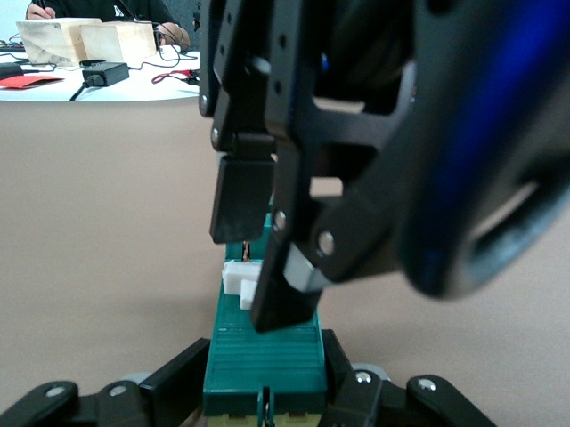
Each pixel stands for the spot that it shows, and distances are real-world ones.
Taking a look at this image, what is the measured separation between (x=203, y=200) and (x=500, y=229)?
23.8 centimetres

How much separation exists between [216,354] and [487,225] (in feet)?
0.308

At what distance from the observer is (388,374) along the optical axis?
0.150m

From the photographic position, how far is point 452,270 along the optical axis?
0.066 meters

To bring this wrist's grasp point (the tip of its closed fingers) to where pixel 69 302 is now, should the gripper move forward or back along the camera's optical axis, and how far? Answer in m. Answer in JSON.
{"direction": "forward", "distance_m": 0.019}

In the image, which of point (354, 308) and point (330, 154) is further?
point (354, 308)

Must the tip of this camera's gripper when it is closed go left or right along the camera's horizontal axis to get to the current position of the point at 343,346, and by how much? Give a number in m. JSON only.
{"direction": "right", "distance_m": 0.036}

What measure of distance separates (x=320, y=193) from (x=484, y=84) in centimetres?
24.3

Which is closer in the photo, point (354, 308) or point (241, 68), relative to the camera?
point (241, 68)

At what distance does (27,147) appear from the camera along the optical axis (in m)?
0.375

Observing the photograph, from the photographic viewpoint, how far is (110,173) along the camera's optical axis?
321 millimetres

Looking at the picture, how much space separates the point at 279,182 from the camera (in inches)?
3.71

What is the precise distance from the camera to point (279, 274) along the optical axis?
0.350ft

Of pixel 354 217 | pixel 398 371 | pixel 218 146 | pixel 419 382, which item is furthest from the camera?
pixel 398 371

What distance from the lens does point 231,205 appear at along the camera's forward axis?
0.141 metres

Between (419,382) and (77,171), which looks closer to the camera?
(419,382)

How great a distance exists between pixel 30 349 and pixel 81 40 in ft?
3.080

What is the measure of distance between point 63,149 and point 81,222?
0.563 feet

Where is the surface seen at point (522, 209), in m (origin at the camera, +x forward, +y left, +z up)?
(0.067, -0.046, 0.002)

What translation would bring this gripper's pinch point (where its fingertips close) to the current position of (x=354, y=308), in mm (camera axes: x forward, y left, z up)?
(19, -45, 14)

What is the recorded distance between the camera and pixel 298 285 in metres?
0.101

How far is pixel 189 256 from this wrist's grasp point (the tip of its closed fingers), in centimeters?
8.3

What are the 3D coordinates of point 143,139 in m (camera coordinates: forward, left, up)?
(0.396, 0.166, 0.090)

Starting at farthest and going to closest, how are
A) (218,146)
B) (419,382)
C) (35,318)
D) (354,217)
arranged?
(35,318)
(218,146)
(419,382)
(354,217)

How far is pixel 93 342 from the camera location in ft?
0.533

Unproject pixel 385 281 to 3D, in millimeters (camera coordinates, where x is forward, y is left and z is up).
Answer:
(200, -57, -37)

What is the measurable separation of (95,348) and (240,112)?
12.8 centimetres
